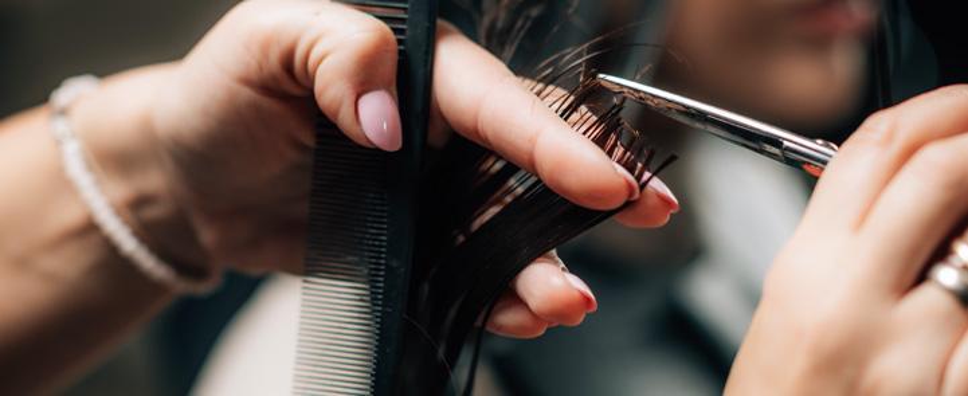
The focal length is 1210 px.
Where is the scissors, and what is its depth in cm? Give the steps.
Location: (729, 125)
Edges: (598, 77), (829, 160)
Span in pixels = √((829 − 598)² + (160 − 77)²) = 245 px
Actual span ≈ 6.8 cm
Distance = focal length × actual span / span in pixels = 1210 × 6.8 / 245 = 33.6 cm
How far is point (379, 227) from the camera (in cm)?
38.7
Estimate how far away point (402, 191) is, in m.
0.38
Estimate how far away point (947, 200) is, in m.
0.30
